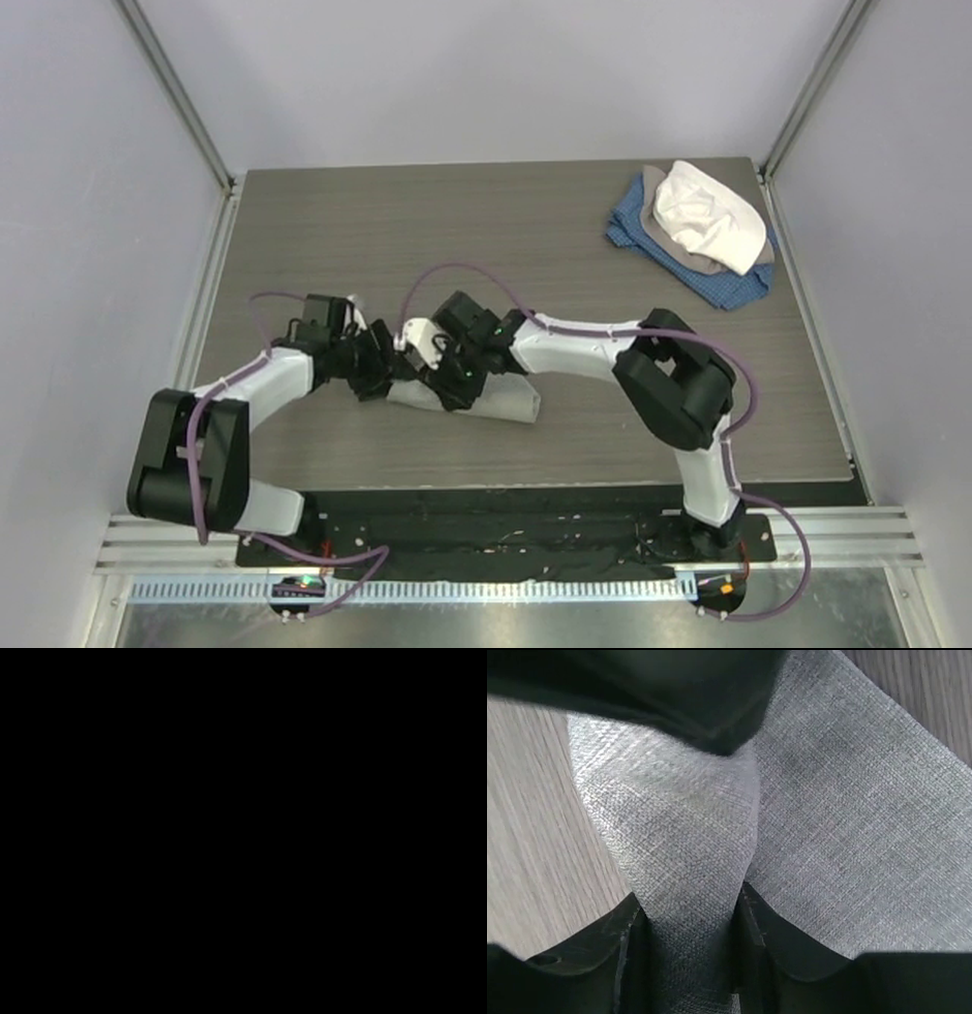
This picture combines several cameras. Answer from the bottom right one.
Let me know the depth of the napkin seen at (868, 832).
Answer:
5.5 in
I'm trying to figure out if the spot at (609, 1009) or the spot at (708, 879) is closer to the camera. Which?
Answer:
The spot at (609, 1009)
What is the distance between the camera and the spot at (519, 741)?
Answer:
5.7 in
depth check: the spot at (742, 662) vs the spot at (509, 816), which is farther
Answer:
The spot at (509, 816)
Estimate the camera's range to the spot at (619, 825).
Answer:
4.3 in
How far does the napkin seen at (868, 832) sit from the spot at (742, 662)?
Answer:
3.3 in
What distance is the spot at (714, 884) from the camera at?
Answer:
4.5 in
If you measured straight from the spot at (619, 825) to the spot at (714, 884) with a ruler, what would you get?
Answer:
1.2 in
